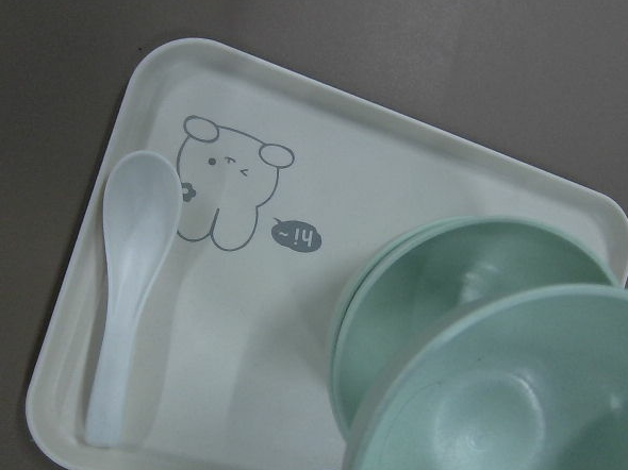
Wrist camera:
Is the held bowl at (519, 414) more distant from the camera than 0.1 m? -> Yes
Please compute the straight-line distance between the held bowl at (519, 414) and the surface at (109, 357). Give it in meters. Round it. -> From the held bowl at (519, 414) to the surface at (109, 357) it is 0.19 m.
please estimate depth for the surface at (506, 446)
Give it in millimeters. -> Seen from the camera, the surface at (506, 446) lies at a depth of 209 mm.
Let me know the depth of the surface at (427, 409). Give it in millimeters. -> From the viewpoint of this photo, the surface at (427, 409) is 199 mm away.
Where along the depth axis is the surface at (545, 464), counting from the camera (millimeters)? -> The camera sees the surface at (545, 464) at a depth of 209 mm.
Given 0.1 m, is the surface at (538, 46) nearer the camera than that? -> No
